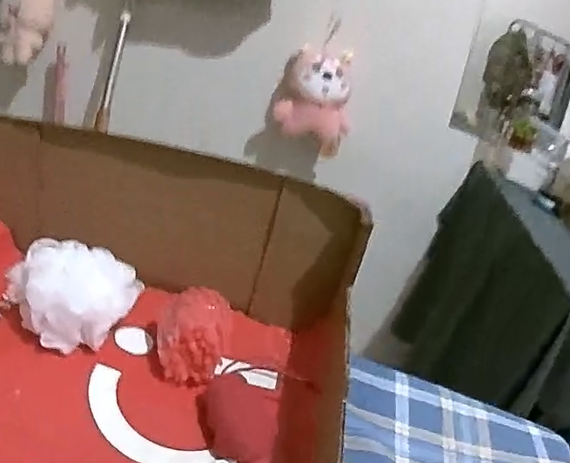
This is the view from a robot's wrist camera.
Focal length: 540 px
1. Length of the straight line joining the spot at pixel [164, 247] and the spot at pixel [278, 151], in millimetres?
about 934 millimetres
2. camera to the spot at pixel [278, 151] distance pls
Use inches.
about 53.9 inches
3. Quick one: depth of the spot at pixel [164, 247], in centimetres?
about 46.7 centimetres
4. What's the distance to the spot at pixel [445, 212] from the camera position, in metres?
about 1.390 metres
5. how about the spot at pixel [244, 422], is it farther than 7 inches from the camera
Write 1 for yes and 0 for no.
1
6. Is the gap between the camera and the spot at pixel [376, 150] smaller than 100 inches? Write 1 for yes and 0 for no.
1
